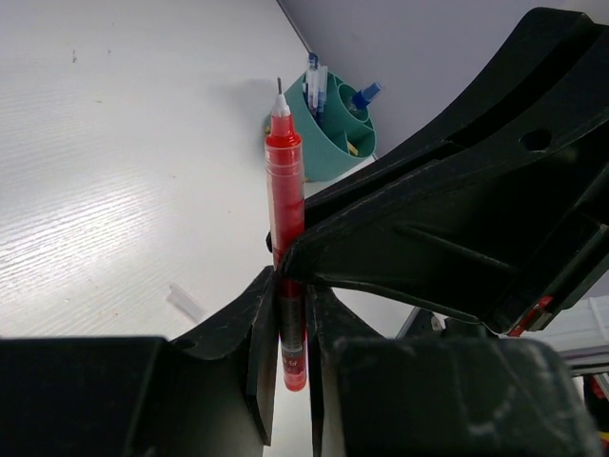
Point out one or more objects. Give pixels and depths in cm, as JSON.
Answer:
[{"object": "teal tub", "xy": [335, 150], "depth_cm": 49.1}, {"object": "red pen", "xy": [284, 176], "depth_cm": 9.1}]

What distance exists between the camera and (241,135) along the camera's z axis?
0.51 m

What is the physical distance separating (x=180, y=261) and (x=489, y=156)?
0.33m

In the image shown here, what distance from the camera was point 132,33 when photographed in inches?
17.80

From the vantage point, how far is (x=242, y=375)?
6.9 cm

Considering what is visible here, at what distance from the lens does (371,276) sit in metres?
0.12

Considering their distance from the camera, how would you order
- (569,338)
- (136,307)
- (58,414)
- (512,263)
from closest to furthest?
1. (58,414)
2. (512,263)
3. (136,307)
4. (569,338)

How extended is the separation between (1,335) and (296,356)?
251 millimetres

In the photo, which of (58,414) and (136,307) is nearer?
(58,414)

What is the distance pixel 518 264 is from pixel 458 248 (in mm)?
24

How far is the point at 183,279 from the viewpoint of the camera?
1.228ft

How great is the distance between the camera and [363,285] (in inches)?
4.63

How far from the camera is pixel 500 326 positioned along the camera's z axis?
130mm

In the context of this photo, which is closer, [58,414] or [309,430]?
[58,414]

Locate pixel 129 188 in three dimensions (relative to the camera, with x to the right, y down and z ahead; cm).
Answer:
(-17.9, -4.5, 37.3)

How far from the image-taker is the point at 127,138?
1.292ft

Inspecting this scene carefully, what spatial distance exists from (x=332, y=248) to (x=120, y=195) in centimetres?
32.3

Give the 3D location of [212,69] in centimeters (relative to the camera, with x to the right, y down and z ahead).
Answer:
(-13.4, -23.4, 52.6)
